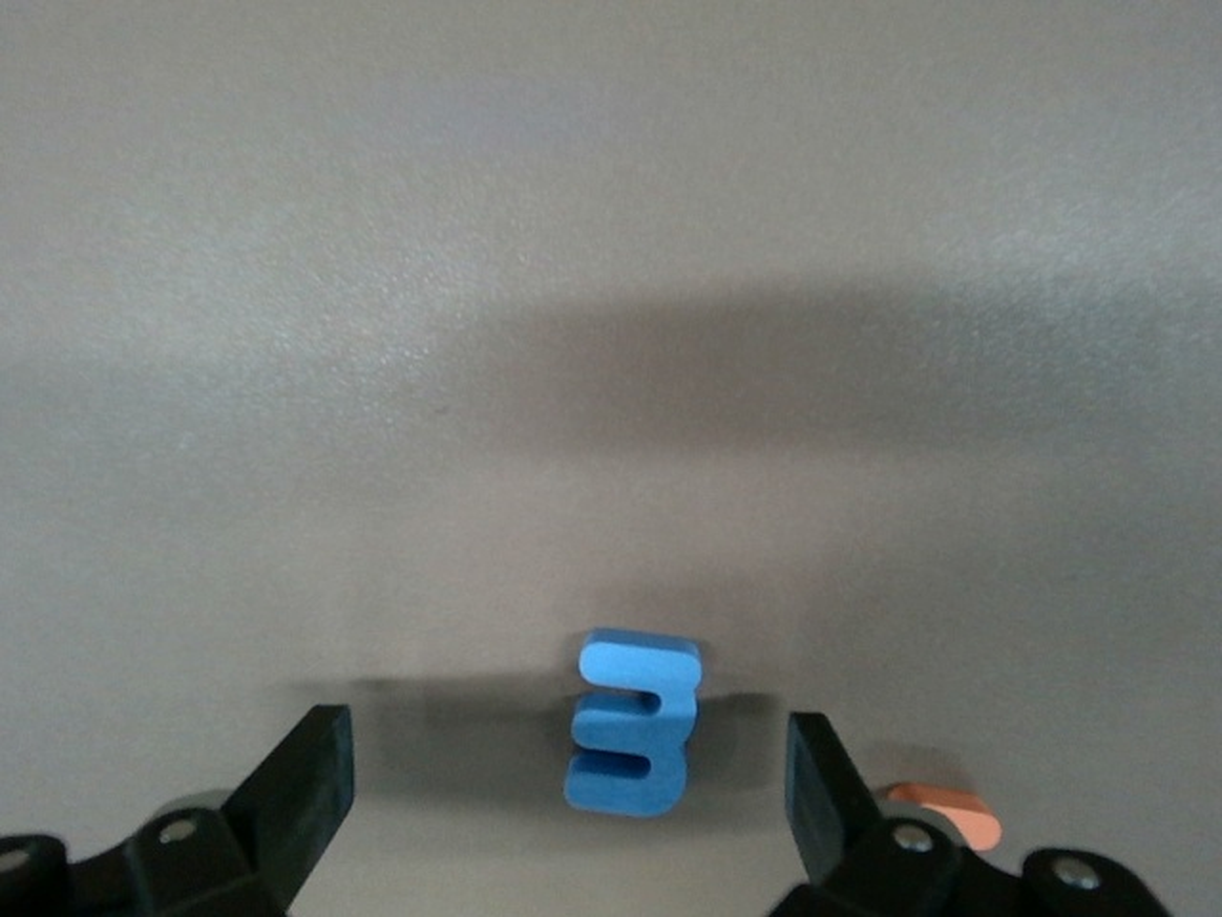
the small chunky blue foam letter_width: 2.3 cm
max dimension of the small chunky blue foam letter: 3.8 cm
